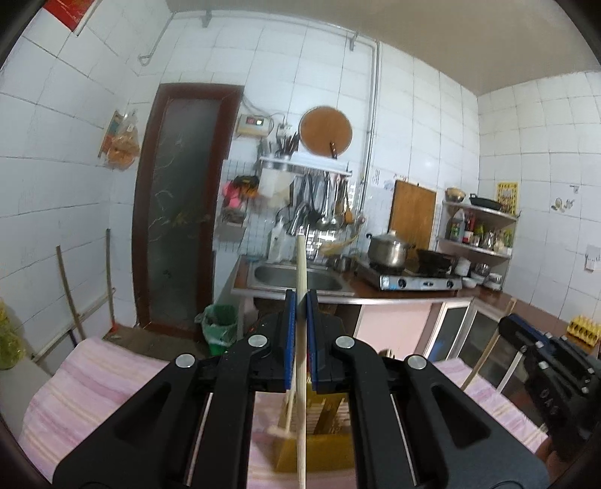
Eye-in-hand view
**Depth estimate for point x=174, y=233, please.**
4.6 feet

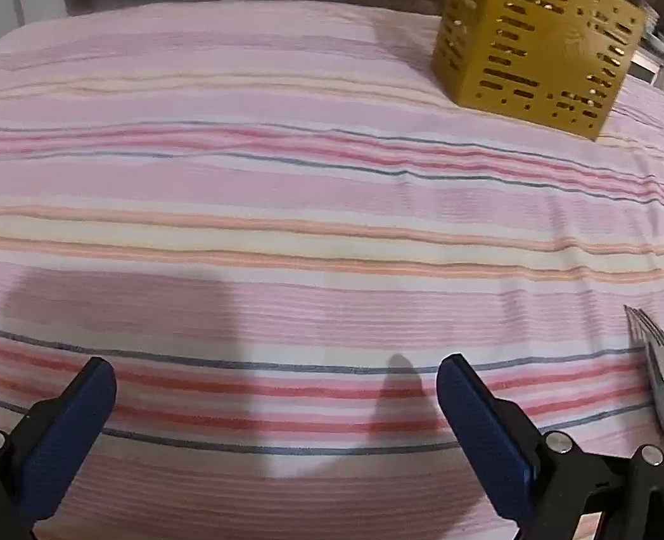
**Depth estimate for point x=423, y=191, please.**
0.6 feet

